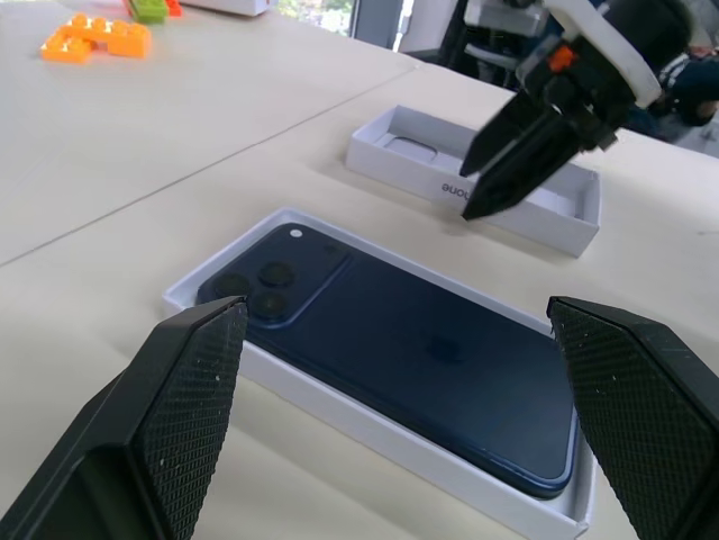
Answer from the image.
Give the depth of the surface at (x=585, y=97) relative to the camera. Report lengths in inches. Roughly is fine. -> 8 inches.
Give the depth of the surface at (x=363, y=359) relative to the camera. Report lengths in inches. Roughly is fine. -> 7 inches.
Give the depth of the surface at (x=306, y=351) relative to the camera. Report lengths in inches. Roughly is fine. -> 6 inches.
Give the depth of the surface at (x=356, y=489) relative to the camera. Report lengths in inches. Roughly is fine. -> 6 inches.
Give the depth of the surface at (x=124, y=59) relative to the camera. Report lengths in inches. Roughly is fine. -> 15 inches.
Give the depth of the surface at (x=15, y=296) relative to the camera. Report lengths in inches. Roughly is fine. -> 7 inches.
